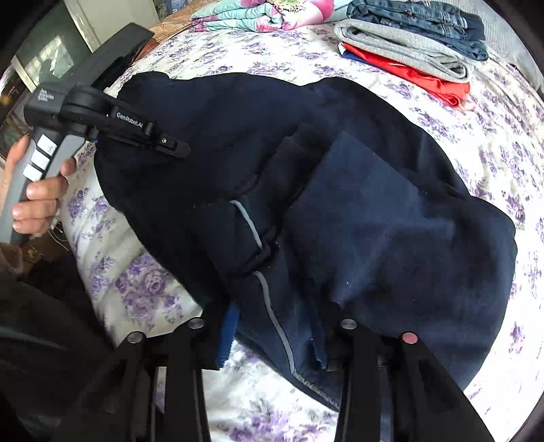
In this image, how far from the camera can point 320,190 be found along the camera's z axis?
0.435 feet

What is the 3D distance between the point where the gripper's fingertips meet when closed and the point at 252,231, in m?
0.04

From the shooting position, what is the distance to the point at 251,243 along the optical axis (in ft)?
0.43

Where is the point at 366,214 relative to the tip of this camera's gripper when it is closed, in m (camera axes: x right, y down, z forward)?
(0.061, -0.047, 0.001)

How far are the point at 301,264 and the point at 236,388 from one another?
98mm

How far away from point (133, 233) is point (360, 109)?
0.25m

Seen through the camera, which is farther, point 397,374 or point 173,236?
point 173,236

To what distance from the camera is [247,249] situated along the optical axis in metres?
0.13

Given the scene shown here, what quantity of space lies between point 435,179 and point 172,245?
0.762ft

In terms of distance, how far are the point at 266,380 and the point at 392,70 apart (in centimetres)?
39.8

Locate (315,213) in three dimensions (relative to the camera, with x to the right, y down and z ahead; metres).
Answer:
(0.027, -0.011, 0.131)

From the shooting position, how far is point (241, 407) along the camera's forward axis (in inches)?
4.12

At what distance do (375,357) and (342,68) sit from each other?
33.1 cm

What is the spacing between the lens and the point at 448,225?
5.12 inches

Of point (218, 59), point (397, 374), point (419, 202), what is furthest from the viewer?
point (218, 59)

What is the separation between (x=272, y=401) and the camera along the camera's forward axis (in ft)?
0.35

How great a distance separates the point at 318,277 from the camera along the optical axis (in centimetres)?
12.3

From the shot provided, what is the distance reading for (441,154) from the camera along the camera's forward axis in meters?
0.15

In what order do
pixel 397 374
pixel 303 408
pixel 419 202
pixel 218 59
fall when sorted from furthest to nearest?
1. pixel 218 59
2. pixel 419 202
3. pixel 303 408
4. pixel 397 374

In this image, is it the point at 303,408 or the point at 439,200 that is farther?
the point at 439,200

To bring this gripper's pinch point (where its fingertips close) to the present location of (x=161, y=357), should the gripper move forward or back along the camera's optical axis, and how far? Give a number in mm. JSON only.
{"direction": "back", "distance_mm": 69}

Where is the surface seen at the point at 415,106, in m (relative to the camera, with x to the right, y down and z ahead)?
(0.178, -0.155, 0.181)

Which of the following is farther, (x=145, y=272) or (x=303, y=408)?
(x=145, y=272)

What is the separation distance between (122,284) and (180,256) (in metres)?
0.07

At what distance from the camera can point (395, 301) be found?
0.399 feet

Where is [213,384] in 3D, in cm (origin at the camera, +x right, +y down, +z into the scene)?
(-4.2, 10.7, 11.3)

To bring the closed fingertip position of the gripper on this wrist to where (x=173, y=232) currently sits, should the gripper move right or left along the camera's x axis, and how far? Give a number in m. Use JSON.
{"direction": "left", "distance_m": 0.074}
